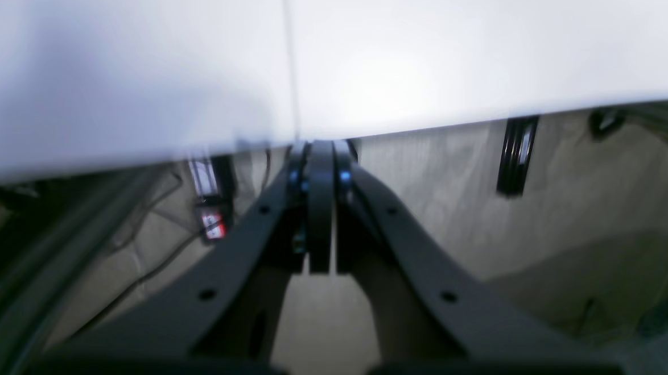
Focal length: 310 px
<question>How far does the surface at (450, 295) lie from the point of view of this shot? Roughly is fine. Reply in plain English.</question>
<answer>Close to 6 cm.</answer>
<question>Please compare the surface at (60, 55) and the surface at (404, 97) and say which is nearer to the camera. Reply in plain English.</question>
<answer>the surface at (60, 55)</answer>
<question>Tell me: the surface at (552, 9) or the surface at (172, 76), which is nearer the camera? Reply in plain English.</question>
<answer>Looks like the surface at (172, 76).</answer>
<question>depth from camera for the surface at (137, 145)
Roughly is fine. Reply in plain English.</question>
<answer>About 14 cm.</answer>
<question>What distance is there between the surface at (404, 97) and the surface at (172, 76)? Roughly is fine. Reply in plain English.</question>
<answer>~11 cm</answer>
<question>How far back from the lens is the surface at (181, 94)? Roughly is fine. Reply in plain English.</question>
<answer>13 cm from the camera.</answer>
